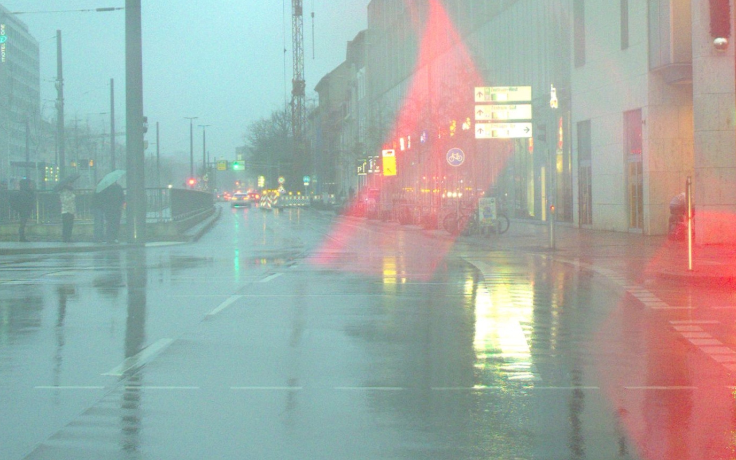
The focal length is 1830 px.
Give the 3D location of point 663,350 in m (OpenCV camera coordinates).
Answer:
(8.21, 3.33, 51.10)

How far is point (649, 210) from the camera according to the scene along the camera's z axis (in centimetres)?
5438

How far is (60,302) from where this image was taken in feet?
130

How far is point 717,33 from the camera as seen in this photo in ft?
148

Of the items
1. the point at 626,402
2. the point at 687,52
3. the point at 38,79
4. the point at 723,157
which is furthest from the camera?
the point at 626,402

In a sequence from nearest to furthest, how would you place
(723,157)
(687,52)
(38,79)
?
1. (38,79)
2. (723,157)
3. (687,52)

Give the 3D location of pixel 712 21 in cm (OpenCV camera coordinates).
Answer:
(855, -514, 4552)

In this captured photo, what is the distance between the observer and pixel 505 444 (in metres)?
56.7

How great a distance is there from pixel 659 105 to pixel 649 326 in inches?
313

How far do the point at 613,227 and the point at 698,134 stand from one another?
800 centimetres

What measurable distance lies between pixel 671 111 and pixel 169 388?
39.5 metres

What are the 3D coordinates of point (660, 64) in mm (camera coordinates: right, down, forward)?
(8190, -4609, 51353)

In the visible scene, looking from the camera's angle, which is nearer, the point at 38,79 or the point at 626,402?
the point at 38,79

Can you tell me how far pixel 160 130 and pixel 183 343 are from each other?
29469 millimetres

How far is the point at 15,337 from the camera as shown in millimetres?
39364

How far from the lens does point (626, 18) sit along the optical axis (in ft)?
183

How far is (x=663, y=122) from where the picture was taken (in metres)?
51.2

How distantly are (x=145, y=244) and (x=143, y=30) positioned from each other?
607cm

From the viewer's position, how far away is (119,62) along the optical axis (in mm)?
39561

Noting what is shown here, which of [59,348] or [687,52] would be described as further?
[687,52]

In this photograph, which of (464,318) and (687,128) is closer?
(687,128)

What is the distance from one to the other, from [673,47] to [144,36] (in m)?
18.2

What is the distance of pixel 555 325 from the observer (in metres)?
56.8
